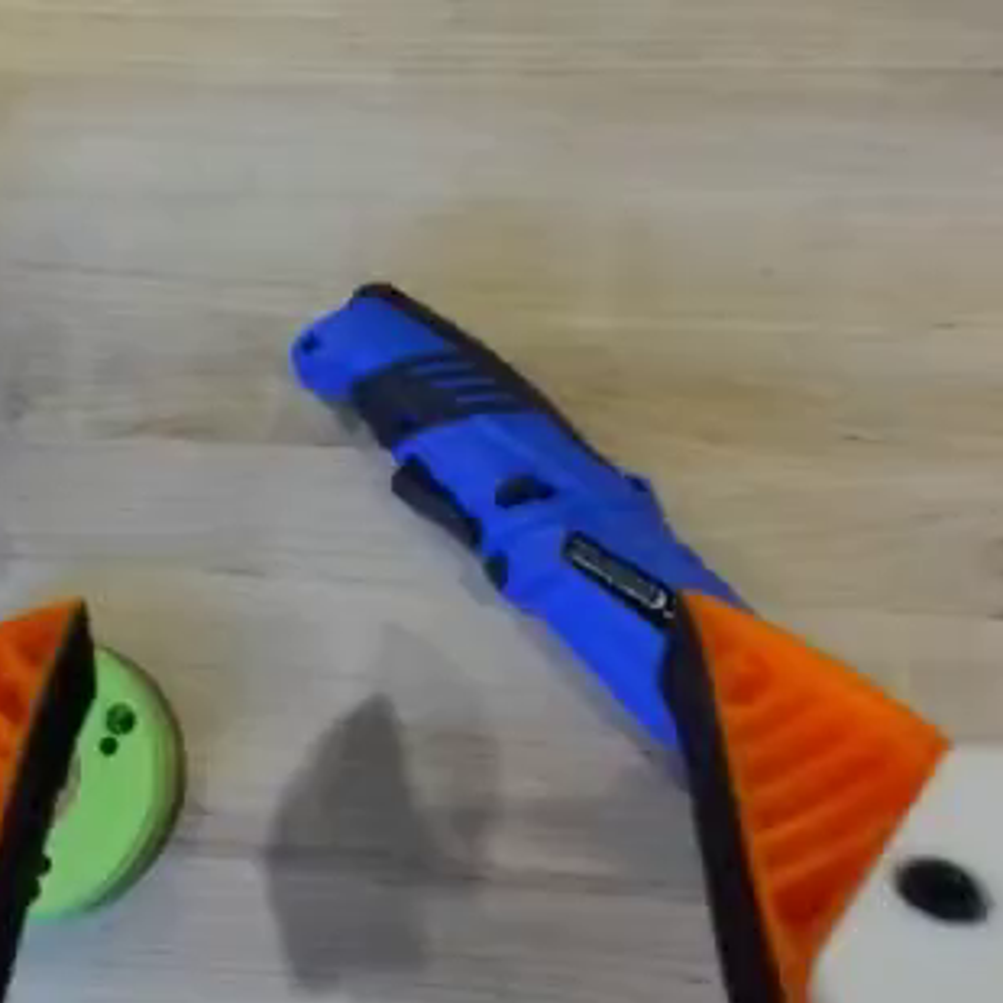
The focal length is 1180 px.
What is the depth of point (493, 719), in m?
0.371
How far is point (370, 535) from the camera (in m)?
0.390
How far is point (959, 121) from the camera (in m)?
0.401
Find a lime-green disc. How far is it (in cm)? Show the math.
Location: (121, 804)
Edges: (92, 906), (149, 683)
Size in the image = sqrt((149 - 92)^2 + (906 - 683)^2) = 230 px
Actual size: about 6.8 cm
Distance from the camera = focal length * actual size / size in the image = 1180 * 6.8 / 230 = 34.9 cm
